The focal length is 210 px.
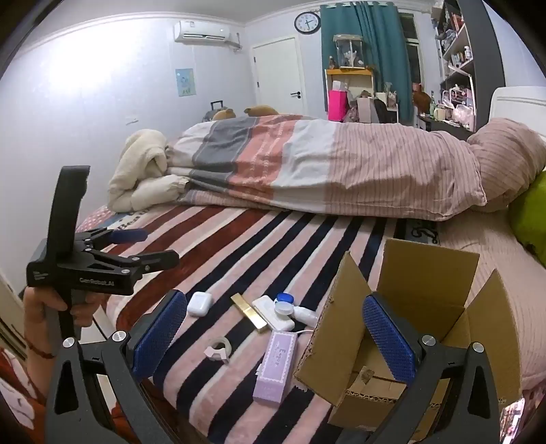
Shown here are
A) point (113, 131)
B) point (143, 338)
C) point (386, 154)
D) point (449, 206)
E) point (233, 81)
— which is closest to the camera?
point (143, 338)

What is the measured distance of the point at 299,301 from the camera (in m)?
0.360

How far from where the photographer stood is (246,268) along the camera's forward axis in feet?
1.458

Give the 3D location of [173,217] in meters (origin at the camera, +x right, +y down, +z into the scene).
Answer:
(-0.341, -0.053, 0.667)

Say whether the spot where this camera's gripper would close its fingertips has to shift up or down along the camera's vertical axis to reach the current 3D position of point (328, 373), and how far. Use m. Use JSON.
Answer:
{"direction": "down", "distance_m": 0.076}

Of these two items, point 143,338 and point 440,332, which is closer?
point 143,338

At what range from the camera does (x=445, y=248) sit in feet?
0.582

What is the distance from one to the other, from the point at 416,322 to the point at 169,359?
37.8 cm

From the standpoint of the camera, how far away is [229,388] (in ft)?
0.768

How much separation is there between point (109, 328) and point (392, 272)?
1.899 ft

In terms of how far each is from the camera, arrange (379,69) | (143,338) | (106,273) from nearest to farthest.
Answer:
1. (143,338)
2. (106,273)
3. (379,69)

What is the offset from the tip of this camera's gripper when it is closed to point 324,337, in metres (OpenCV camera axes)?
(0.039, 0.045, 0.017)

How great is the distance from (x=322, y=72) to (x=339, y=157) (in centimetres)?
270.1

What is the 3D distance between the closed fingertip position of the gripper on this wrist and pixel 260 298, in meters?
0.248

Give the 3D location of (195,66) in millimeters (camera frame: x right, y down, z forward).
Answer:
(-996, -2169, 1958)

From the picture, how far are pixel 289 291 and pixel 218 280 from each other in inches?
5.93

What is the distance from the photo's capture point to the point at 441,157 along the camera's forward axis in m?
0.353

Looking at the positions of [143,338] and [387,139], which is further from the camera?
[387,139]

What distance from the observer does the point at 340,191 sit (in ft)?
1.672

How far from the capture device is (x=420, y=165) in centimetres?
39.0

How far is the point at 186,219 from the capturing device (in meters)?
0.649

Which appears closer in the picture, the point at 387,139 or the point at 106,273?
the point at 106,273

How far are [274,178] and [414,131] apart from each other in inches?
17.42

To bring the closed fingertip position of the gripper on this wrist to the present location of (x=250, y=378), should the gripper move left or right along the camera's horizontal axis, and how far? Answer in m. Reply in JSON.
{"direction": "left", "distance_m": 0.032}

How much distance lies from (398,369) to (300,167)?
568 mm

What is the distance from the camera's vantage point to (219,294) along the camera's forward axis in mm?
391

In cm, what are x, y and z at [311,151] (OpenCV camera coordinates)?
(11.2, -23.4, 56.7)
